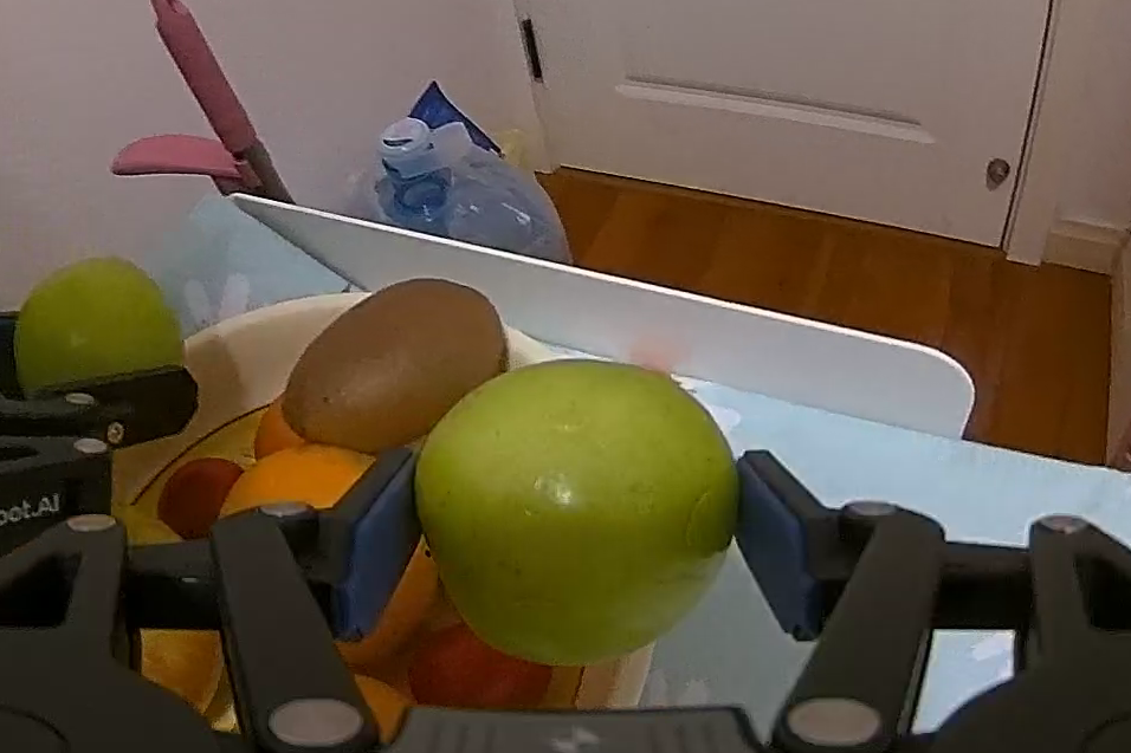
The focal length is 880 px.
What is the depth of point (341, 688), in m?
0.062
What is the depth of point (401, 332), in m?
0.225
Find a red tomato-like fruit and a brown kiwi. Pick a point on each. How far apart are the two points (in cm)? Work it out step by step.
Red tomato-like fruit: at (458, 670), depth ≈ 19.1 cm
Brown kiwi: at (380, 377), depth ≈ 21.7 cm
Gap across the image ≈ 7.1 cm
Depth gap = 21.7 − 19.1 = 2.6 cm
Straight-line distance = √(gap across the image² + depth gap²) = √(7.1² + 2.6²) = 7.6 cm
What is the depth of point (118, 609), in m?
0.071
